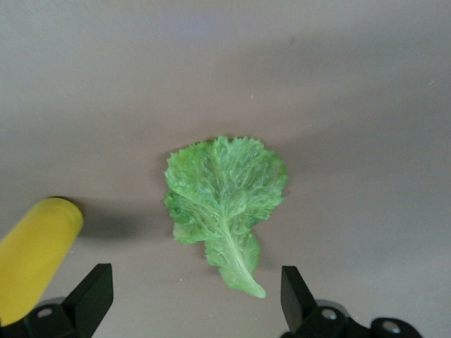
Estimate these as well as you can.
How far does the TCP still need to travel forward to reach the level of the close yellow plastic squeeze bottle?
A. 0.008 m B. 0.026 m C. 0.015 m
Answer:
B.
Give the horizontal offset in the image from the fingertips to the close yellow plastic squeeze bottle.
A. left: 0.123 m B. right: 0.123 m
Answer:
A.
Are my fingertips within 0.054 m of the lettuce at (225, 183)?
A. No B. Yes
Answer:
A.
